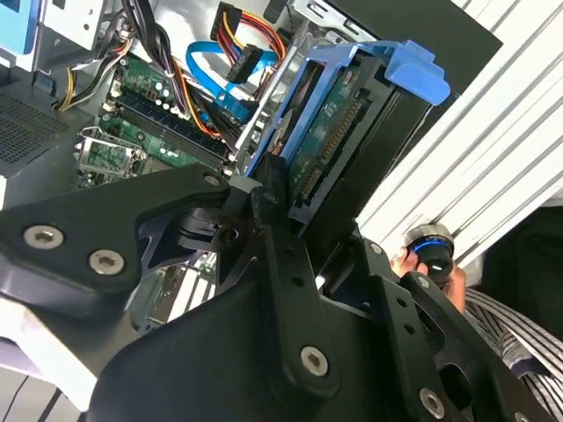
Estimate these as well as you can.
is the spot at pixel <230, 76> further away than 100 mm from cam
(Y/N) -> Y
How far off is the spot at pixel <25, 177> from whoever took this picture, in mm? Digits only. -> 324
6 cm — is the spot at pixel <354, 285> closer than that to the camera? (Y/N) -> N
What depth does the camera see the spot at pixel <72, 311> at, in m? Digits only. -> 0.063
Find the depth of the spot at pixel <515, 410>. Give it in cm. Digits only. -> 7.9
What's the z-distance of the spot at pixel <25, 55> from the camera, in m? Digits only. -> 0.234
